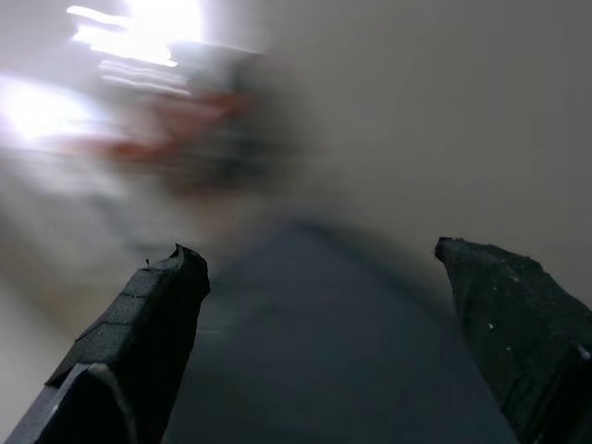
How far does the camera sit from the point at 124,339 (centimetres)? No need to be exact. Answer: approx. 6cm
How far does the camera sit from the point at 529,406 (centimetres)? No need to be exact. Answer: approx. 7cm
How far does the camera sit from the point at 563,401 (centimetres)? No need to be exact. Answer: approx. 6cm
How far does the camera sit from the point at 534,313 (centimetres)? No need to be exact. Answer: approx. 7cm
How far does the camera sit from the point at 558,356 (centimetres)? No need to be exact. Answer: approx. 6cm
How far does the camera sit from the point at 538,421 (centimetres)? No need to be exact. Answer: approx. 7cm
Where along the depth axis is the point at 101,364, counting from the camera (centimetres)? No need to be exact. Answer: approx. 6cm
